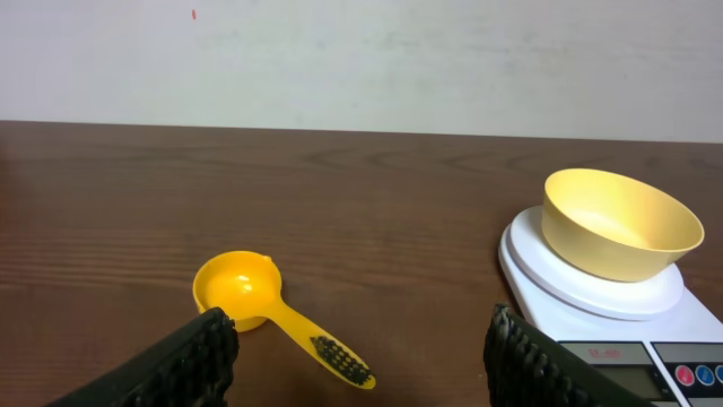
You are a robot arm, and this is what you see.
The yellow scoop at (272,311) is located 191 millimeters from the end effector's fingertips.
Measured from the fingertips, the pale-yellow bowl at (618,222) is 348 millimeters away.
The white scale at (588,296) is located 259 millimeters from the end effector's fingertips.
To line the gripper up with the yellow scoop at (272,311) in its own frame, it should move 67 millimeters left and 117 millimeters down.
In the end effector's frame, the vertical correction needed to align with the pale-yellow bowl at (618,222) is 96 millimeters down.
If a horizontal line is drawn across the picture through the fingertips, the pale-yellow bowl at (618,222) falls above it.
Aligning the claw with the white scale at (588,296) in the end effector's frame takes 174 millimeters right and 117 millimeters down.
